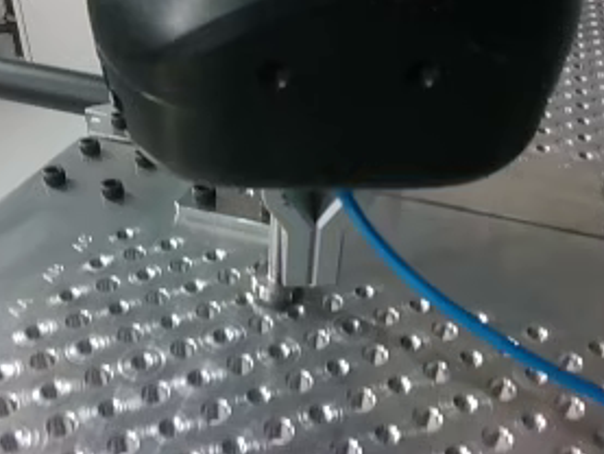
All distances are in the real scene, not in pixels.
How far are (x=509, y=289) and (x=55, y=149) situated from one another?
5.059ft

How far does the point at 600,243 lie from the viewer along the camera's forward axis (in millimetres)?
283

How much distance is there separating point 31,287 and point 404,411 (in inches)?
5.54

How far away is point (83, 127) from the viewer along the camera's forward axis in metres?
1.712

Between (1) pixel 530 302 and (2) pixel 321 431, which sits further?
(1) pixel 530 302

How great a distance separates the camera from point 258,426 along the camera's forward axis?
19.8cm

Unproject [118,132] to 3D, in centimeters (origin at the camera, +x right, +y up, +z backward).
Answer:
(-9.5, 4.9, -33.9)

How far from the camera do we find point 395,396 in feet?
0.690

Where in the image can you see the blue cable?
(489,335)

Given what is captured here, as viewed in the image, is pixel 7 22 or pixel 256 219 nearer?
pixel 256 219

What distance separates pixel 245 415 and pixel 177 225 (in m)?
0.102

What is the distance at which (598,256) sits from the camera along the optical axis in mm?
276

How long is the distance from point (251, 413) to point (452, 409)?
0.062 metres

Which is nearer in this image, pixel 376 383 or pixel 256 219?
pixel 376 383

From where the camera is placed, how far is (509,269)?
266 mm

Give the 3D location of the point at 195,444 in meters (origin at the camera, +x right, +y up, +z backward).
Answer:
(-0.031, -0.063, -0.191)

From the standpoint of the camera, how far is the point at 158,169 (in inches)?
12.33

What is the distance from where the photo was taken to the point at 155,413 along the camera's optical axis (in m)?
0.199
